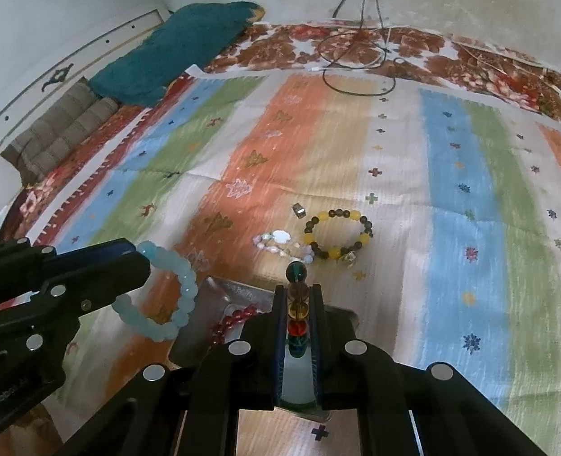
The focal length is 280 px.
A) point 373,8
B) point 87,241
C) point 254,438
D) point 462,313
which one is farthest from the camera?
point 373,8

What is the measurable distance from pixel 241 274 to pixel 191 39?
81.3 cm

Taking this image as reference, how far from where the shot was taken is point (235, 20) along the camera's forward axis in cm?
79.6

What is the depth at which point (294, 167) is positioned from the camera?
0.415 metres

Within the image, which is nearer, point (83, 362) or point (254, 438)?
point (254, 438)

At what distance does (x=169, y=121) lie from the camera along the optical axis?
57.8 cm

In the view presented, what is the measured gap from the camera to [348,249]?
317 mm

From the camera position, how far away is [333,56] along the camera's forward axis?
663 mm

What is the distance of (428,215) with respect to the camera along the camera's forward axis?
0.320 meters

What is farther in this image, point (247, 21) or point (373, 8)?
point (247, 21)

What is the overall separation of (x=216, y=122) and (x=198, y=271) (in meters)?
0.347

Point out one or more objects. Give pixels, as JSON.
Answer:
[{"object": "pale green smooth bangle", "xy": [186, 284]}, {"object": "dark red bead bracelet", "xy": [231, 322]}]

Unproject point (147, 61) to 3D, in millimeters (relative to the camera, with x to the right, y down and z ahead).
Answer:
(-423, -509, 674)

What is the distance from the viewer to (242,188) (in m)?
0.399

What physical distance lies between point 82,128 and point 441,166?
35.07 inches

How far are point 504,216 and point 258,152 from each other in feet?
1.304

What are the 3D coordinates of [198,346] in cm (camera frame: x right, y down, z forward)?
(-8.2, 11.5, 24.6)

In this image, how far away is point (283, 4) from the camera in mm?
781
